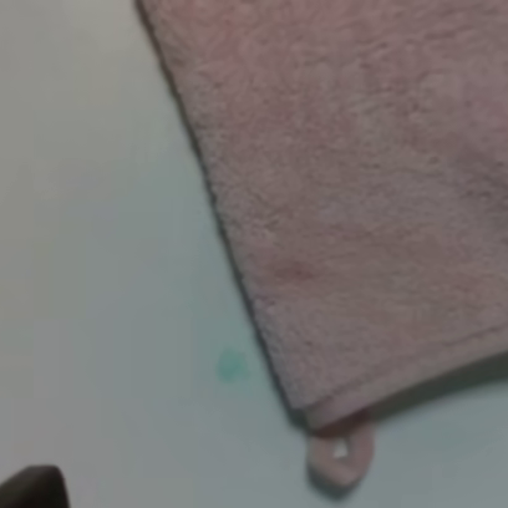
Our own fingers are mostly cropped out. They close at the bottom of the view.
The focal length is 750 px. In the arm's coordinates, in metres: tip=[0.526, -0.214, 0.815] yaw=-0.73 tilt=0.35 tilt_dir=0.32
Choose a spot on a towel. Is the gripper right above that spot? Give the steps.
Towel: at (456, 183)
Going straight down, the gripper lands at: (312, 396)
Gap right in the image ≈ 0.039 m
Gap up in the image ≈ 0.055 m
Image right, in the arm's axes = (cos(yaw), sin(yaw)) = (cos(-0.73), sin(-0.73)) = (0.745, -0.667)
Image up, in the arm's axes = (-sin(yaw), cos(yaw)) = (0.667, 0.745)
Move = gap right × image right + gap up × image up = 0.039 × (0.745, -0.667) + 0.055 × (0.667, 0.745) = (0.066, 0.015) m
New position = tip + move = (0.526, -0.214) + (0.066, 0.015) = (0.592, -0.199) m
Distance to move = √(0.066² + 0.015²) = 0.068 m
Lined up (within 0.02 m)? 0.068 ≥ 0.02, so no
